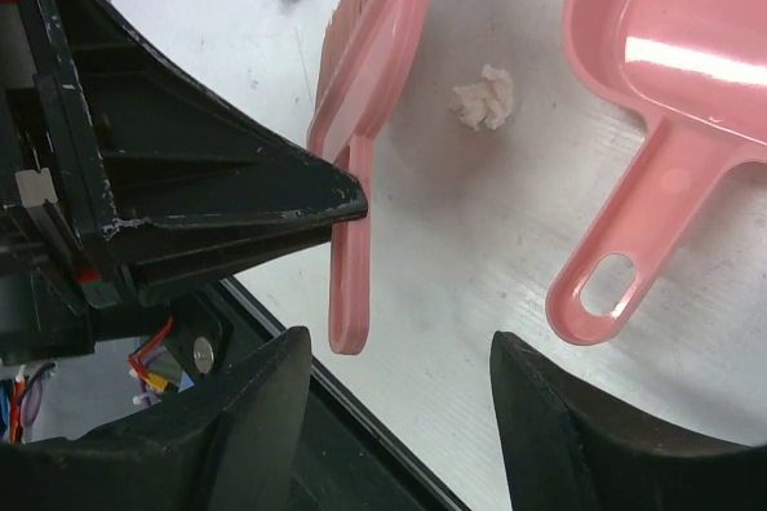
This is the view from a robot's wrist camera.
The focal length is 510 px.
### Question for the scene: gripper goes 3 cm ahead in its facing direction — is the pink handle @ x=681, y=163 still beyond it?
Yes.

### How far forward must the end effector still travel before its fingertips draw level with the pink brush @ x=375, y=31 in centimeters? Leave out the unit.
10.2

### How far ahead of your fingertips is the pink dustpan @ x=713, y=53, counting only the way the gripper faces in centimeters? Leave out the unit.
9.8

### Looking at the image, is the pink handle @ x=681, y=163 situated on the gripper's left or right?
right

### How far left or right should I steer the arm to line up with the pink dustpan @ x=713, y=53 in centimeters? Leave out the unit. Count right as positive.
+11.3

